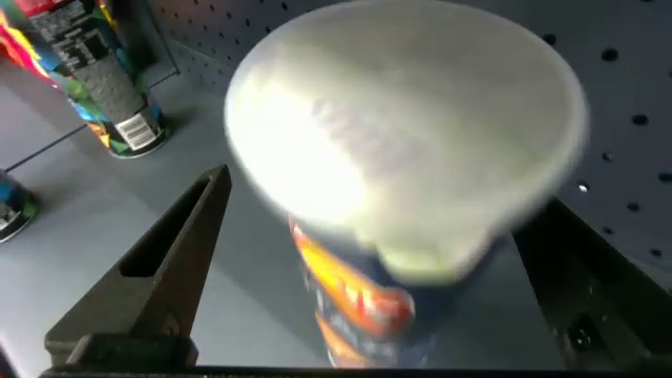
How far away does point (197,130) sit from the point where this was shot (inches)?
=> 14.9 inches
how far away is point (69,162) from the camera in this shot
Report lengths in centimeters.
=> 35.4 centimeters
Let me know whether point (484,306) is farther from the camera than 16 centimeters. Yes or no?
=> yes
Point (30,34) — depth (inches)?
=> 9.6 inches
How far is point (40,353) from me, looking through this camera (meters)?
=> 0.236 meters
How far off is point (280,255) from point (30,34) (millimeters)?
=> 237 millimeters
